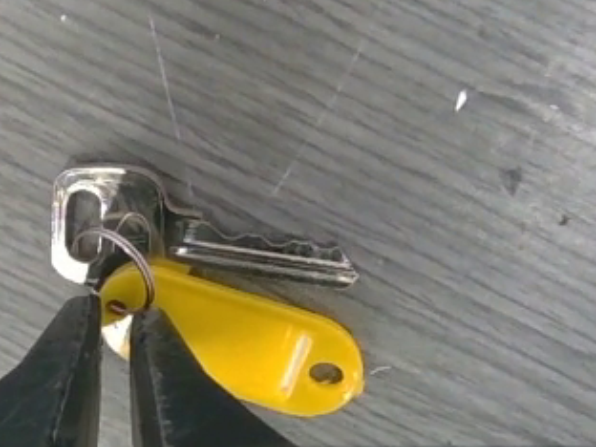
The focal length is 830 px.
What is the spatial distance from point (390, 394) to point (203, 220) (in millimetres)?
47

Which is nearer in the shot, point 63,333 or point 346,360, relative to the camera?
point 63,333

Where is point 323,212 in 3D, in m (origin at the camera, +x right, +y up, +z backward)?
(0.004, 0.002, -0.142)

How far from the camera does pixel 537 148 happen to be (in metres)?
0.14

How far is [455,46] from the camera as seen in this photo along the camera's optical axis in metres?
0.13

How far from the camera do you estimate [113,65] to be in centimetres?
13.4

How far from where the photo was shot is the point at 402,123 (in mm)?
136

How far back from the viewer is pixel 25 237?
0.478ft

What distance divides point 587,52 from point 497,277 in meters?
0.04

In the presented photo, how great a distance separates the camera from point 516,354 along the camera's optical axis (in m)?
0.15

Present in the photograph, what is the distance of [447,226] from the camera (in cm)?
14.2

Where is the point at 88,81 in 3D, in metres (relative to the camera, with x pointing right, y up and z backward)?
(-0.035, 0.024, -0.135)

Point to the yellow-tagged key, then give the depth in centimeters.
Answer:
[260, 340], 14.5 centimeters

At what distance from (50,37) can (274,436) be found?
7.9 cm

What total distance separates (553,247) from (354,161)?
1.36 inches

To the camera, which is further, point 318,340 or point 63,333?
point 318,340

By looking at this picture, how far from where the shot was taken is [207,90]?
135 mm
